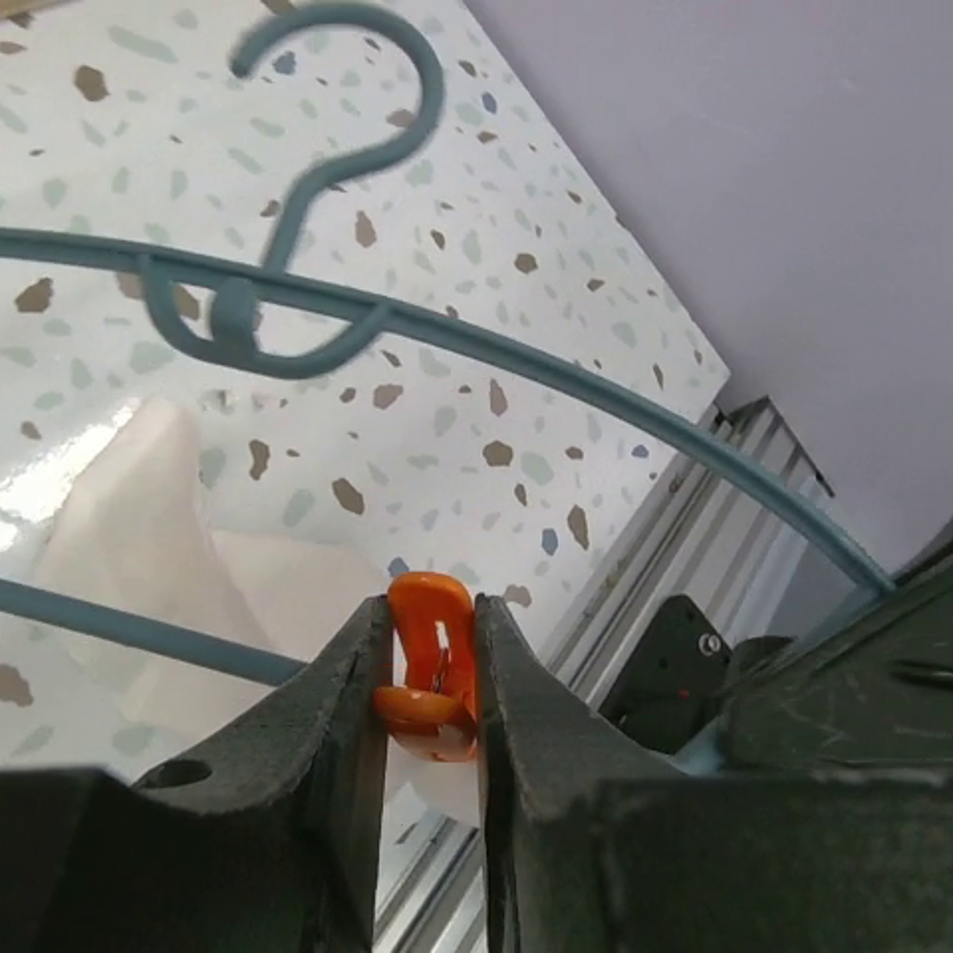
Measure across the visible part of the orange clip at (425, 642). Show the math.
Physical size ≈ 3.6 cm
Endpoints: (425, 572), (425, 759)
Apparent size = 759 − 572 = 187 px
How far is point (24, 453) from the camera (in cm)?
30.6
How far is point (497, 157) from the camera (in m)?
0.508
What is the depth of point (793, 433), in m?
0.605
